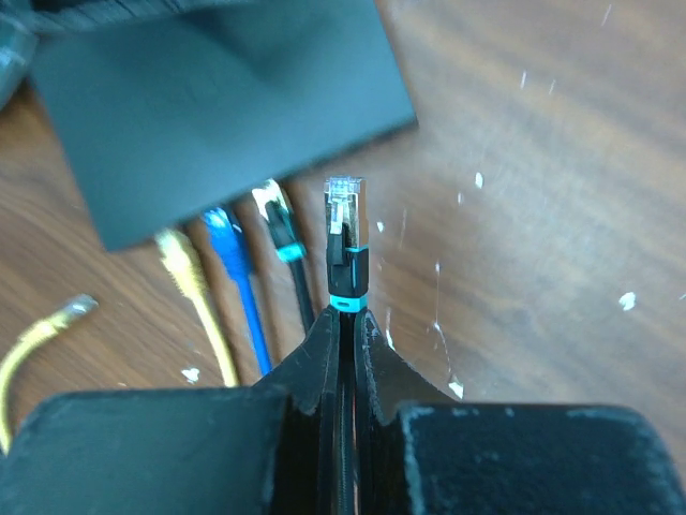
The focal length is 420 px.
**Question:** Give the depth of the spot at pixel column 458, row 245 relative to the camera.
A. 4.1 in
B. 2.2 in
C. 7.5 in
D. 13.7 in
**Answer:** C.

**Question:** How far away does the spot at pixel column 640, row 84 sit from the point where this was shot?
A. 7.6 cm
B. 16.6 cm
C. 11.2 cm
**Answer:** B.

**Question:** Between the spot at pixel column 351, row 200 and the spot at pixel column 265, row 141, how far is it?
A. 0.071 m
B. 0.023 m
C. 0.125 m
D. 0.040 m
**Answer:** A.

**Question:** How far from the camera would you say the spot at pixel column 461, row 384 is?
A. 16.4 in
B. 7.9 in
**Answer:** B.

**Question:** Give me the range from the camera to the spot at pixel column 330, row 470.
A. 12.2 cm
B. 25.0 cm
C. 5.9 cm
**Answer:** C.

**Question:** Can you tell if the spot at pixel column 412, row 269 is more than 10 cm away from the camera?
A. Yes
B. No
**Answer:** A.

